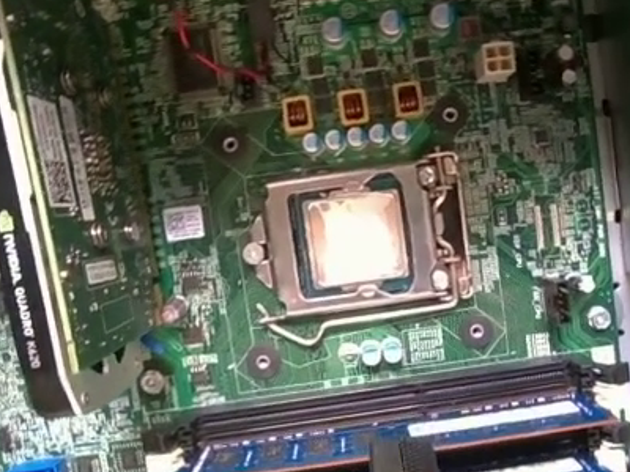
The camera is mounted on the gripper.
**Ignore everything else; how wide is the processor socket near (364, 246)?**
51 millimeters.

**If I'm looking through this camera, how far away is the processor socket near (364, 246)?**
210 millimeters.

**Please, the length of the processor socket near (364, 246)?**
73 millimeters.

